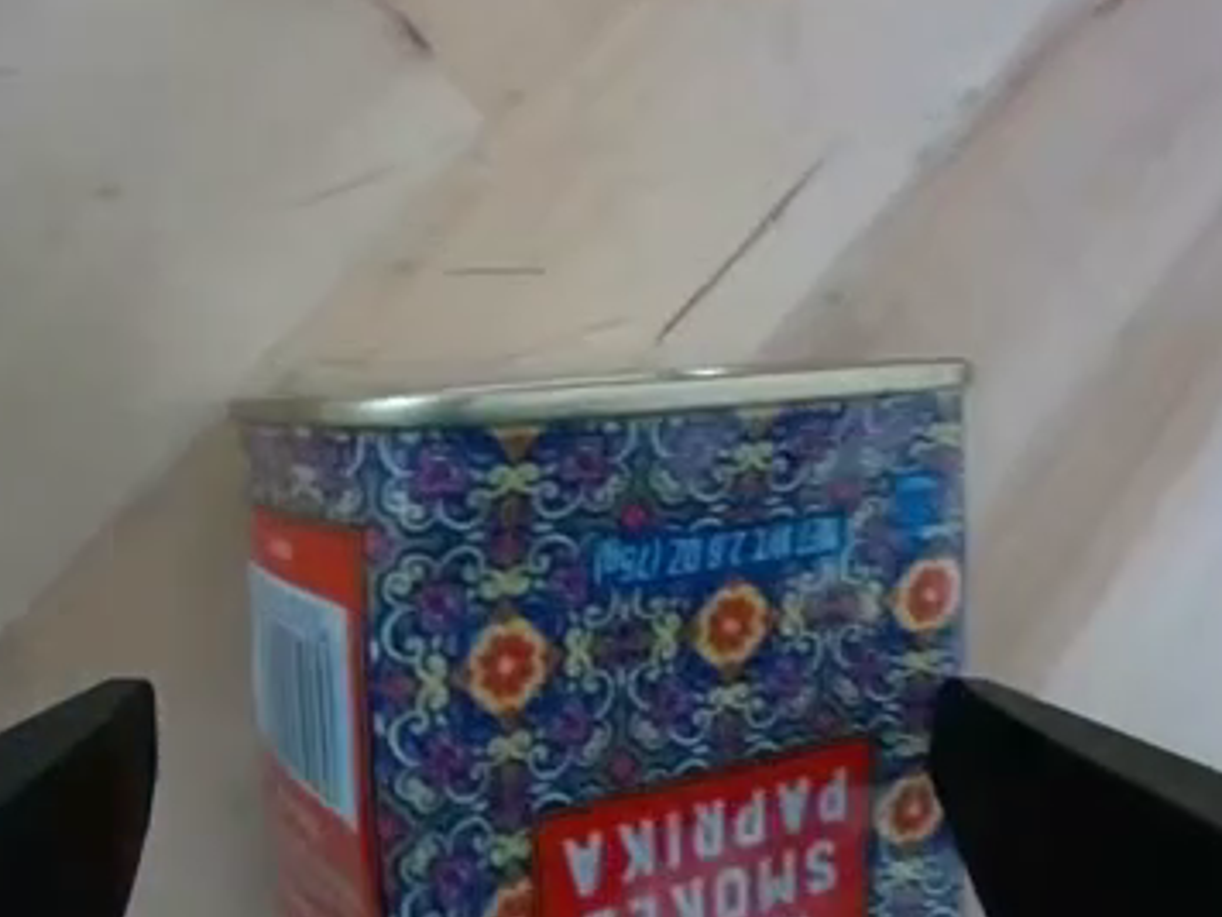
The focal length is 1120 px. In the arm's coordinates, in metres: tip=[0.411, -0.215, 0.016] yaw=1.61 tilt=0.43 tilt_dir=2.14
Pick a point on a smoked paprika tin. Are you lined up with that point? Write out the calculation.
Smoked paprika tin: pixel (605, 582)
Going straight down, the gripper lands at: (555, 723)
Error right in the image ≈ -0.003 m
Error up in the image ≈ 0.017 m
Image right, in the arm's axes = (cos(yaw), sin(yaw)) = (cos(1.61), sin(1.61)) = (-0.039, 0.999)
Image up, in the arm's axes = (-sin(yaw), cos(yaw)) = (-0.999, -0.039)
Move = error right · image right + error up · image up = -0.003 · (-0.039, 0.999) + 0.017 · (-0.999, -0.039) = (-0.017, -0.004) m
New position = tip + move = (0.411, -0.215) + (-0.017, -0.004) = (0.394, -0.219) m
Distance to move = √((-0.017)² + (-0.004)²) = 0.017 m
Lined up (within 0.02 m)? 0.017 < 0.02, so yes
